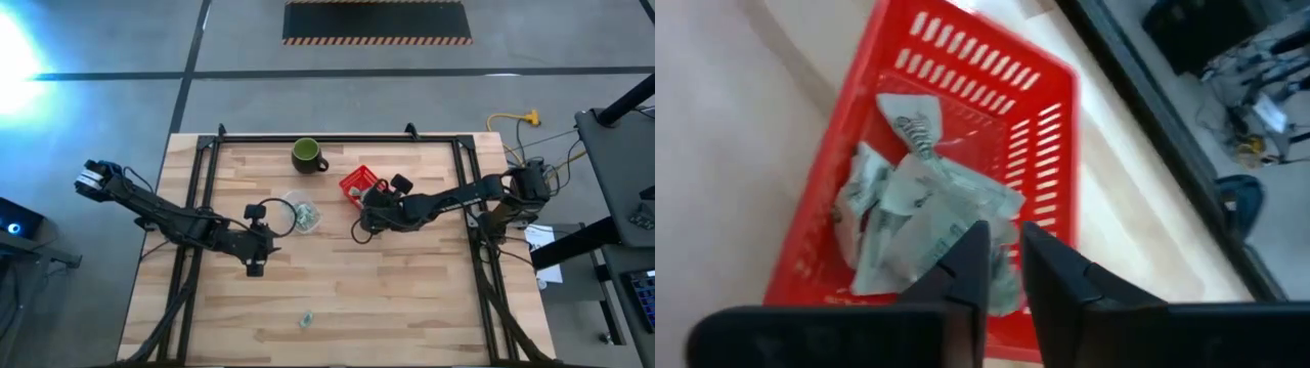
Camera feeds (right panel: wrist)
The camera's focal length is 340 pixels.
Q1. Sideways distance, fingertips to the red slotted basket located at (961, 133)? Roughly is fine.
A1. left by 2 cm

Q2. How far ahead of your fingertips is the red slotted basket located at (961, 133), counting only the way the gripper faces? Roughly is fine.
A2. about 11 cm

